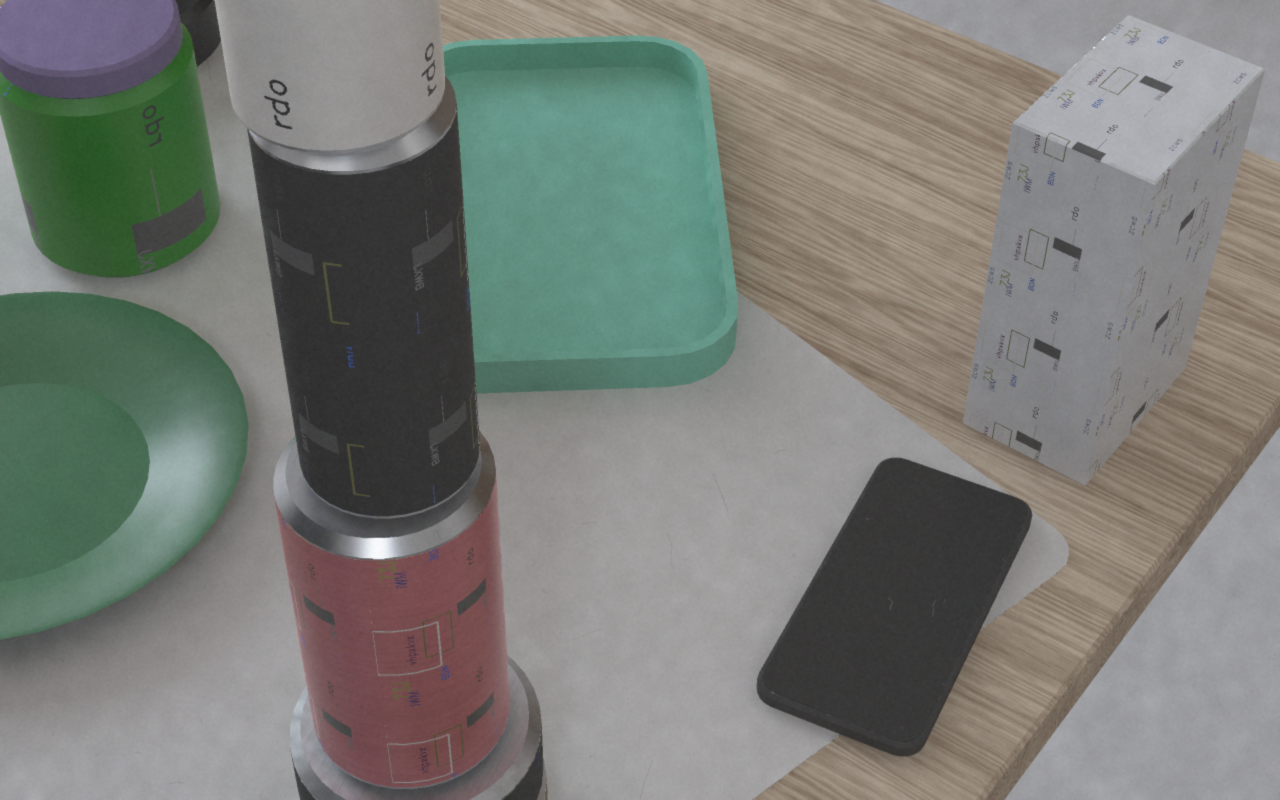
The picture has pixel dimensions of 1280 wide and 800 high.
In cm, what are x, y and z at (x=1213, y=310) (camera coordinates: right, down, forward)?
(26.4, -4.1, 95.2)

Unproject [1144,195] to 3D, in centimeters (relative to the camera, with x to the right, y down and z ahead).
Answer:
(18.7, -7.6, 76.4)

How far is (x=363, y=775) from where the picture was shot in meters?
0.671

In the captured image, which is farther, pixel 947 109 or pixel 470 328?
pixel 947 109

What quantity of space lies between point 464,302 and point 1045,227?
0.321 metres

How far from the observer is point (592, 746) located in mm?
775

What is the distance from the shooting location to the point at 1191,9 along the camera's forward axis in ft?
8.107

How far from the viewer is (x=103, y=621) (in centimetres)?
81.6

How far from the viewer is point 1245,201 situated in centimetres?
100.9

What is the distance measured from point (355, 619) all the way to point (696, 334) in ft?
1.153

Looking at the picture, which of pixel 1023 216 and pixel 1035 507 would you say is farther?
pixel 1035 507

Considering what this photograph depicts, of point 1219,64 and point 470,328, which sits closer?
point 470,328

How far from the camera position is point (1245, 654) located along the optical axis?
1774 mm

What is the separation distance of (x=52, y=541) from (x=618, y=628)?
0.768 feet

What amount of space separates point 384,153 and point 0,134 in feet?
1.961

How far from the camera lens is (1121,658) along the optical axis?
1770mm

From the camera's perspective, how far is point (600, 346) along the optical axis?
36.47 inches
